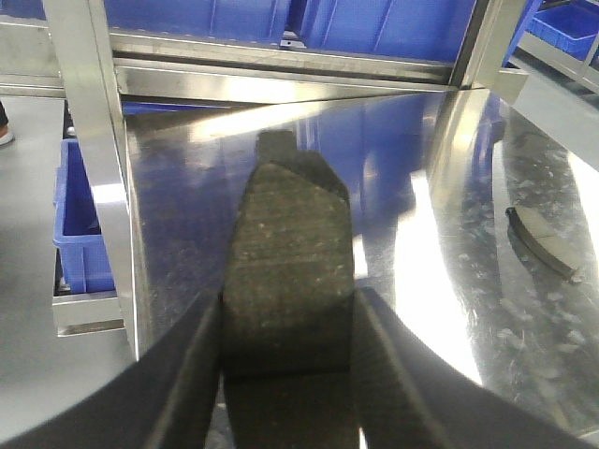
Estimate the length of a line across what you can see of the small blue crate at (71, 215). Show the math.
Real size ≈ 29.7 cm
Edges: (59, 167), (91, 291)
Size in pixels = √((91 - 59)² + (291 - 167)²) = 128 px
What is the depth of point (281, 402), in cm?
11.7
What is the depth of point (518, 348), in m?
0.399
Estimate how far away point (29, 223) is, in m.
1.688
